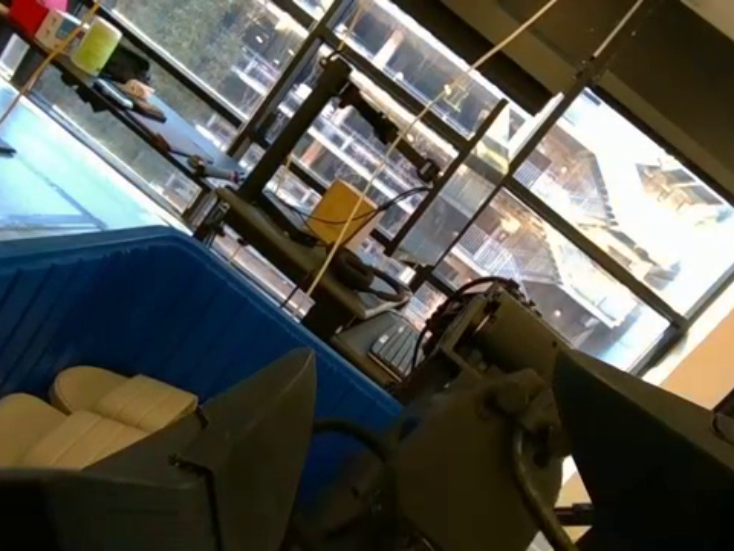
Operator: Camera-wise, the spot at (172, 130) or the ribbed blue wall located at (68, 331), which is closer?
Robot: the ribbed blue wall located at (68, 331)
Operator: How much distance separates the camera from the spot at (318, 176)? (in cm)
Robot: 325.3 cm
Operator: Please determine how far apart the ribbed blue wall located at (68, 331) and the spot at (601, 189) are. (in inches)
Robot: 123.3 in
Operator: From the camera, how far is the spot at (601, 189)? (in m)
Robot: 3.012 m
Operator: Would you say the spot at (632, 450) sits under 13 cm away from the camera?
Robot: yes
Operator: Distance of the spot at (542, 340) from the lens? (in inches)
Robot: 10.8 in
